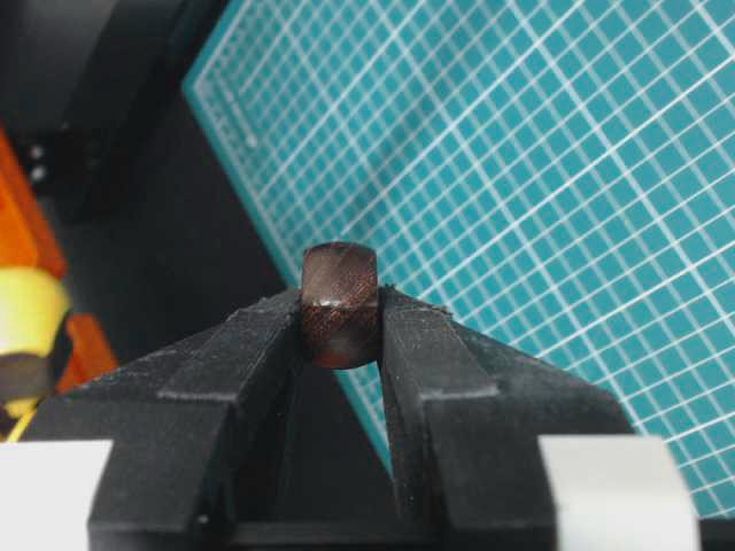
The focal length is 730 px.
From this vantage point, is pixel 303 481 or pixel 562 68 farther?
pixel 303 481

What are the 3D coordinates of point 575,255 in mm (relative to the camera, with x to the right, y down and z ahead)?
(87, -6, 286)

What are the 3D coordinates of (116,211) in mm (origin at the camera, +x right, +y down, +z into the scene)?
(-175, -44, 539)

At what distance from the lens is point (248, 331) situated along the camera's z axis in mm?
116

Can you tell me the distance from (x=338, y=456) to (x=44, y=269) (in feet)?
0.633

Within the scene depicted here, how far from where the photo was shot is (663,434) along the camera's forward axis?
0.274 m

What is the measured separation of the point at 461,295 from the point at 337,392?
10.7 cm

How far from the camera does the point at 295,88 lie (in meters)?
0.380

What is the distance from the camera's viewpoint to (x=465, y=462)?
7.0cm

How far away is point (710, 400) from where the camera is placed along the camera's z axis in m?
0.259

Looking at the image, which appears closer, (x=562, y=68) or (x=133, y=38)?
(x=562, y=68)

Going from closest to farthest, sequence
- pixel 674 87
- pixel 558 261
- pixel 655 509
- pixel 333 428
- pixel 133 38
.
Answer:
pixel 655 509
pixel 674 87
pixel 558 261
pixel 333 428
pixel 133 38

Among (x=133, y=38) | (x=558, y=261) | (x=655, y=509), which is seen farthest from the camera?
(x=133, y=38)

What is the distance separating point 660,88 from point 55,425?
23.8cm

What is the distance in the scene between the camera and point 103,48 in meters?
0.504

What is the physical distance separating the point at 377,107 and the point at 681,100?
0.459ft

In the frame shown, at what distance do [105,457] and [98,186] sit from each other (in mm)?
499

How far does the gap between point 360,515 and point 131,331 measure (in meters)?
0.246

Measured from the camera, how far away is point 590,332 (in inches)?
11.31

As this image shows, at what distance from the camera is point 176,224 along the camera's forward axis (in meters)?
0.485

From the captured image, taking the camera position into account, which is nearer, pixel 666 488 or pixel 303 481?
pixel 666 488

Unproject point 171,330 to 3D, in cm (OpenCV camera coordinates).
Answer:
(-12.8, 4.1, 51.3)

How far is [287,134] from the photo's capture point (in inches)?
15.39
